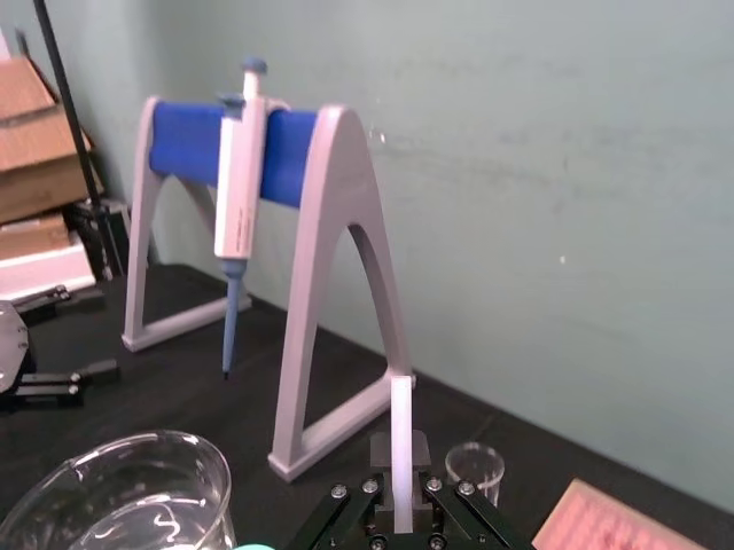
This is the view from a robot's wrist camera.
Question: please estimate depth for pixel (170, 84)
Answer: roughly 112.3 centimetres

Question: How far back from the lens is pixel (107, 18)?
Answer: roughly 122.8 centimetres

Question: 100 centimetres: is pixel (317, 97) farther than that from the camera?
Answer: no

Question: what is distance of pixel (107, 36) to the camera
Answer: roughly 126.1 centimetres

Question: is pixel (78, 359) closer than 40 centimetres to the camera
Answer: no

